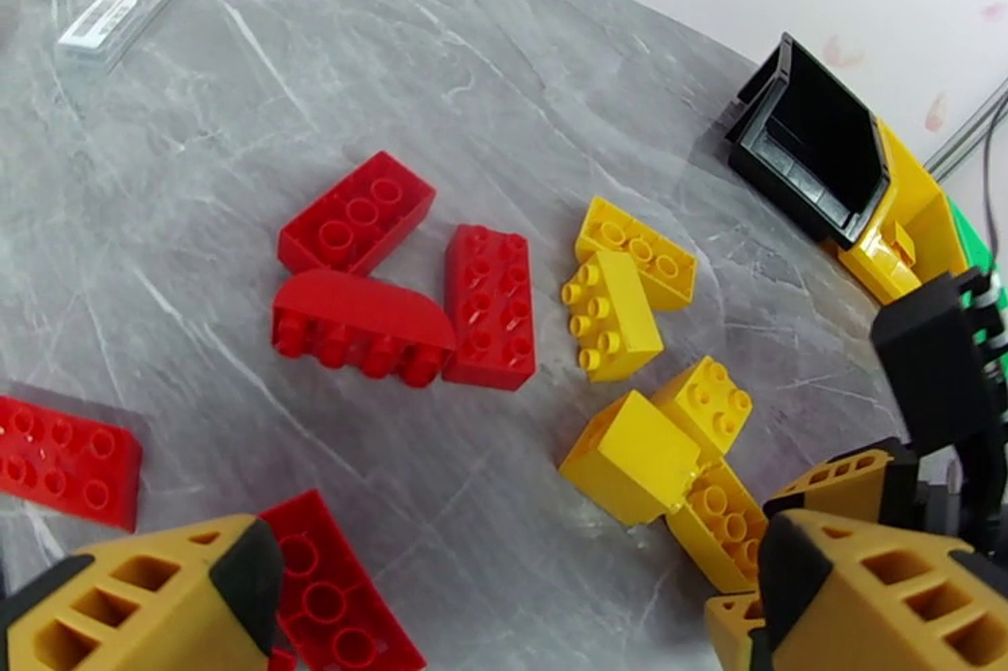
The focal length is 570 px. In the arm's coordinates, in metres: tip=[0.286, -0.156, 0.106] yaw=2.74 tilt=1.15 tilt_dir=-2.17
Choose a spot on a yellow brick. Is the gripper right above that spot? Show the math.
Yellow brick: pixel (631, 461)
Spot straight below the gripper: (404, 582)
Offset right in the picture ≈ 0.071 m
Offset up in the picture ≈ 0.045 m
Picture right, in the arm's axes = (cos(yaw), sin(yaw)) = (cos(2.74), sin(2.74)) = (-0.920, 0.391)
Picture up, in the arm's axes = (-sin(yaw), cos(yaw)) = (-0.391, -0.920)
Move = offset right × picture right + offset up × picture up = 0.071 × (-0.920, 0.391) + 0.045 × (-0.391, -0.920) = (-0.083, -0.014) m
New position = tip + move = (0.286, -0.156) + (-0.083, -0.014) = (0.203, -0.170) m
Length of the move = √((-0.083)² + (-0.014)²) = 0.084 m
Lined up (within 0.02 m)? 0.084 ≥ 0.02, so no
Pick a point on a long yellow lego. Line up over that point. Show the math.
Long yellow lego: pixel (720, 527)
Spot straight below the gripper: (404, 582)
Offset right in the picture ≈ 0.124 m
Offset up in the picture ≈ 0.023 m
Picture right, in the arm's axes = (cos(yaw), sin(yaw)) = (cos(2.74), sin(2.74)) = (-0.920, 0.391)
Picture up, in the arm's axes = (-sin(yaw), cos(yaw)) = (-0.391, -0.920)
Move = offset right × picture right + offset up × picture up = 0.124 × (-0.920, 0.391) + 0.023 × (-0.391, -0.920) = (-0.123, 0.027) m
New position = tip + move = (0.286, -0.156) + (-0.123, 0.027) = (0.163, -0.129) m
Length of the move = √((-0.123)² + 0.027²) = 0.126 m
Lined up before the move (within 0.02 m)? 0.126 ≥ 0.02, so no
